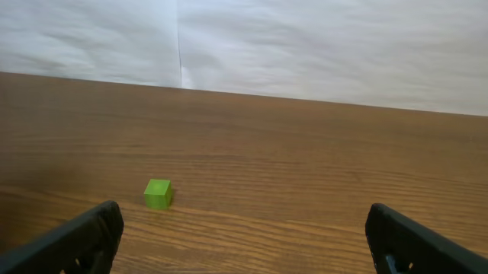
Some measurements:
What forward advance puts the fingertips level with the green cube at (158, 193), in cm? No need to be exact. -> 16 centimetres
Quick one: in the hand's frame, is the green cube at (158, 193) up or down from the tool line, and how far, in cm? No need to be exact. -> Down by 13 centimetres
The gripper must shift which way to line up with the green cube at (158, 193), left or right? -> Left
